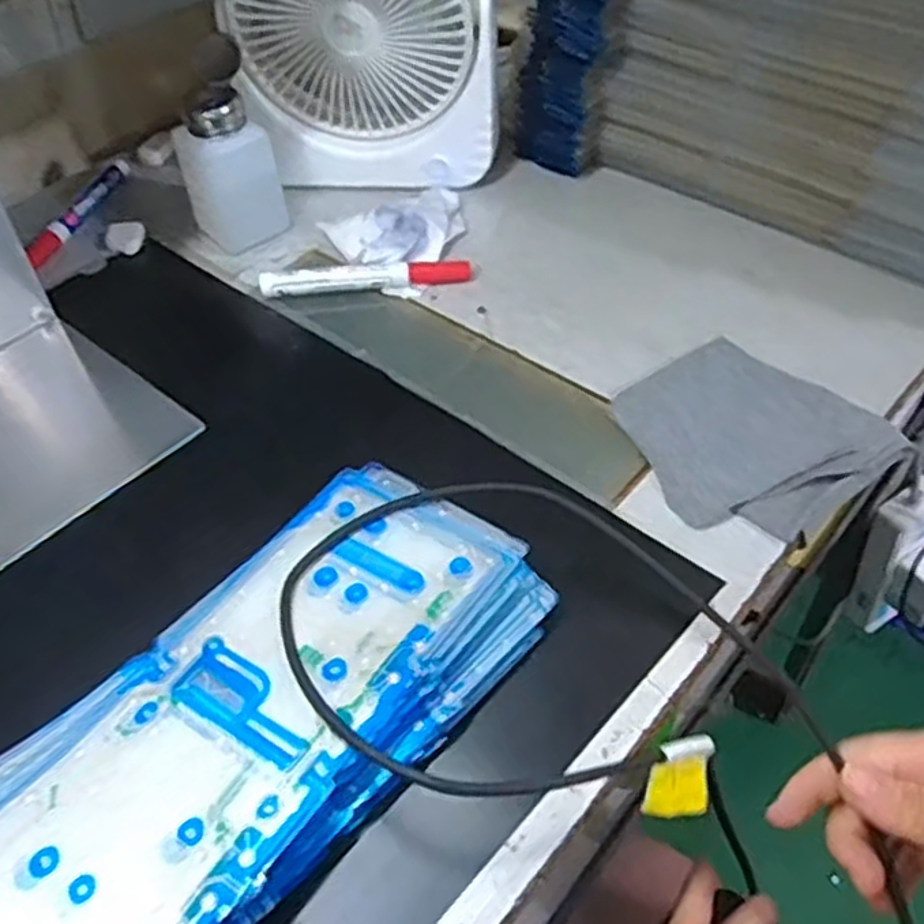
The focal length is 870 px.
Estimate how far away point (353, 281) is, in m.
0.572
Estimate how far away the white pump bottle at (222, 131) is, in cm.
60.0
